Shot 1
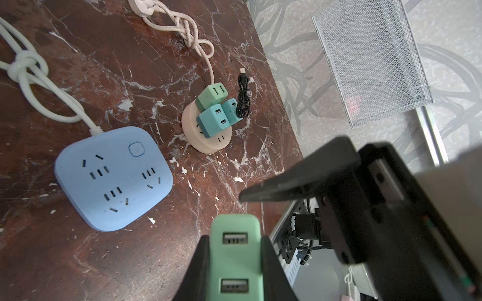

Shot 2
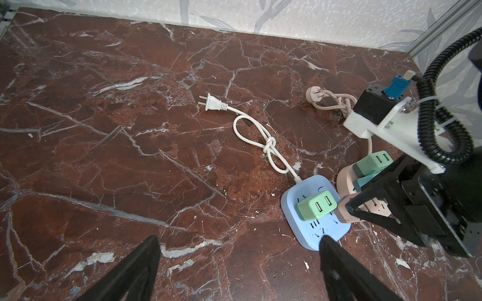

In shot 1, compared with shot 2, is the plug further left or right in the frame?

left

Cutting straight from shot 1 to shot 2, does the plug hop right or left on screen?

right

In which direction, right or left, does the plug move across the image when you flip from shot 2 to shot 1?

left

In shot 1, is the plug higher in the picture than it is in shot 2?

yes

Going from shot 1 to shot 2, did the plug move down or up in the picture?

down

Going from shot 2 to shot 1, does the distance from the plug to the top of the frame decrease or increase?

decrease

